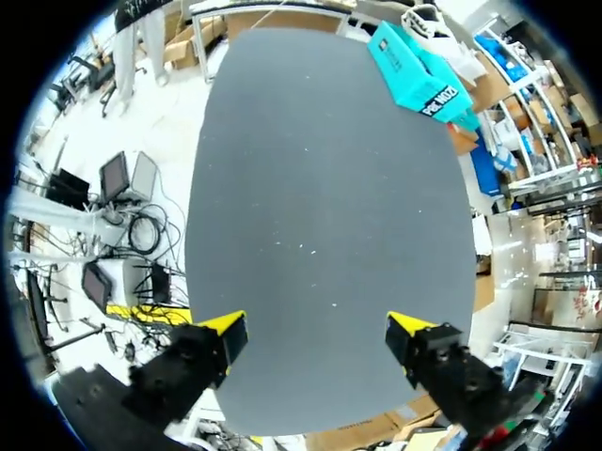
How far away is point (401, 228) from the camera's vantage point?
0.368 m

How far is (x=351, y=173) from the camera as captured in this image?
35.4 cm

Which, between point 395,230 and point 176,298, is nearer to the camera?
point 395,230

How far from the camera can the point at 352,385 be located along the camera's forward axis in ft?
1.043

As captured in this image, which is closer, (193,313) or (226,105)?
(193,313)

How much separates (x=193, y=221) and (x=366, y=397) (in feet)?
1.630

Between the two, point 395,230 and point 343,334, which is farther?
point 395,230

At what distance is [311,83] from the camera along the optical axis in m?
0.358

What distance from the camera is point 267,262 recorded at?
0.306 meters

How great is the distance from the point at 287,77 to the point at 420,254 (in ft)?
1.666

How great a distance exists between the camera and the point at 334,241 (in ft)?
1.096

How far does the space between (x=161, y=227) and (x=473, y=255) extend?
1.335m

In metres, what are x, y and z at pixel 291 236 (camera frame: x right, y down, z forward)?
(-0.037, -0.006, 0.318)

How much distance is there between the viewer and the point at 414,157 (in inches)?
15.71

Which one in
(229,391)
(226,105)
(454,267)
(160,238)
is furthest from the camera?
(160,238)

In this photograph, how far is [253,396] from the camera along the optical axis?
0.274 metres

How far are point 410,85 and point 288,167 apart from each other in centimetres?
38.8

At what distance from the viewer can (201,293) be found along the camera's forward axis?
27.8 centimetres

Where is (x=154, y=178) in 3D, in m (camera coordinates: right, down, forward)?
(-0.916, -0.353, 0.820)

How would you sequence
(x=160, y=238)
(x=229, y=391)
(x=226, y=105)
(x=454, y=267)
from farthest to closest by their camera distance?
(x=160, y=238), (x=454, y=267), (x=226, y=105), (x=229, y=391)

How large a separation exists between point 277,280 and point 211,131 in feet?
1.016

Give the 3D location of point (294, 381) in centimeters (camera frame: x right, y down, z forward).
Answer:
(-3.5, 25.9, 29.5)

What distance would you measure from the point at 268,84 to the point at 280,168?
23.4 cm
